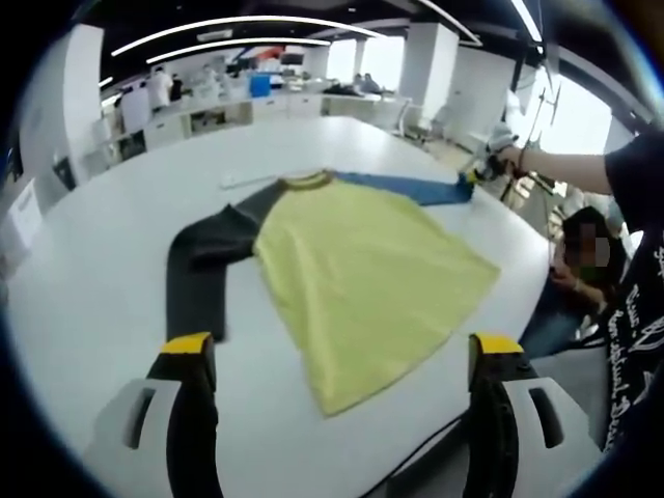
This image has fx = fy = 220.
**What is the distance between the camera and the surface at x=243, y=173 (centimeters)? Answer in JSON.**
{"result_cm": 48.8}

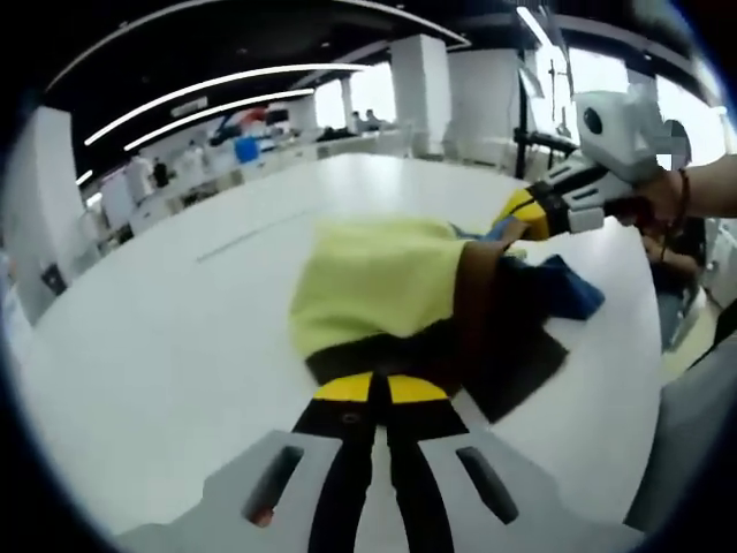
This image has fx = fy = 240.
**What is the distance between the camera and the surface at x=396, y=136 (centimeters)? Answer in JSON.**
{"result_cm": 229.8}

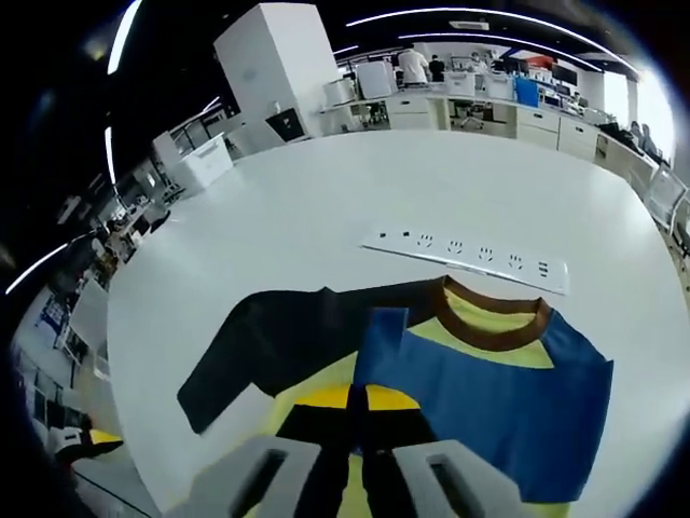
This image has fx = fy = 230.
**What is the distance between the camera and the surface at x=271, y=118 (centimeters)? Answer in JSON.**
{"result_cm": 173.2}

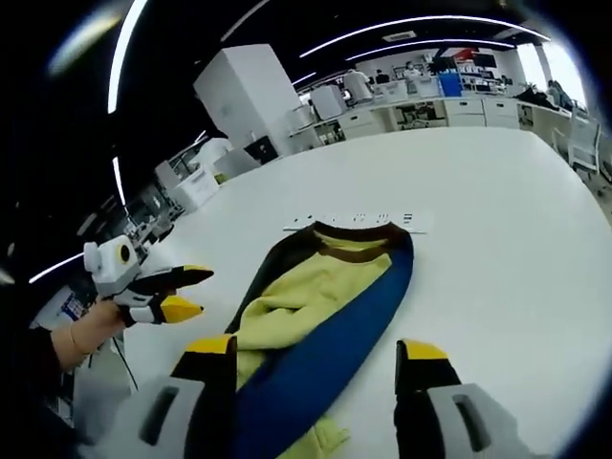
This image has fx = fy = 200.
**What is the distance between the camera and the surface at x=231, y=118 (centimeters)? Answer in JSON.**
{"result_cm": 228.4}

